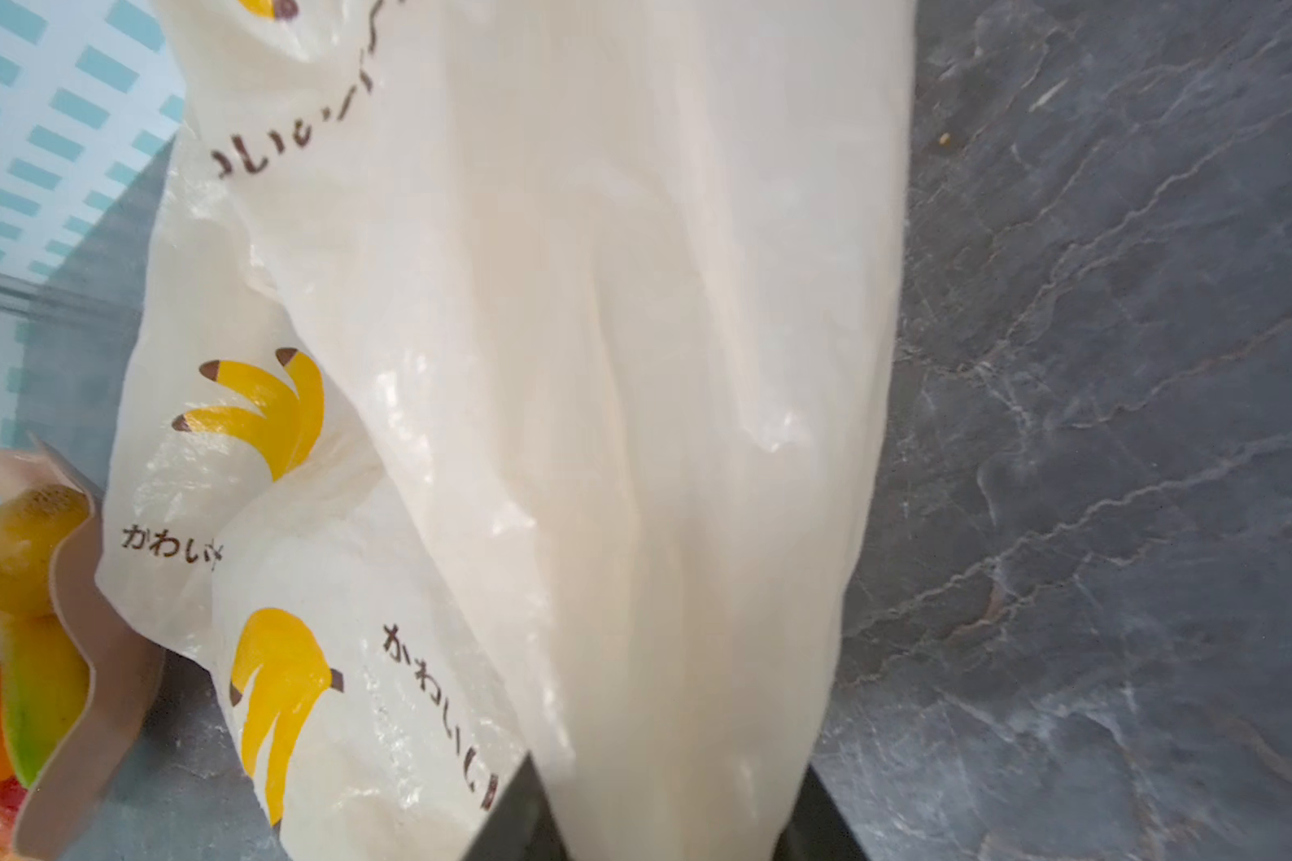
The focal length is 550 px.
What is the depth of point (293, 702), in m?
0.167
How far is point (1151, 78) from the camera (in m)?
0.127
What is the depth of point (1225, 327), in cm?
11.5
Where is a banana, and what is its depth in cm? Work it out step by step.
Position in the image: (281, 430)
Edges: (199, 371), (319, 432)
Span in pixels = √((319 − 199)² + (432 − 371)²) = 135 px
Actual span ≈ 5.4 cm
Depth = focal length × actual span ÷ span in pixels = 550 × 5.4 ÷ 135 = 22.0 cm
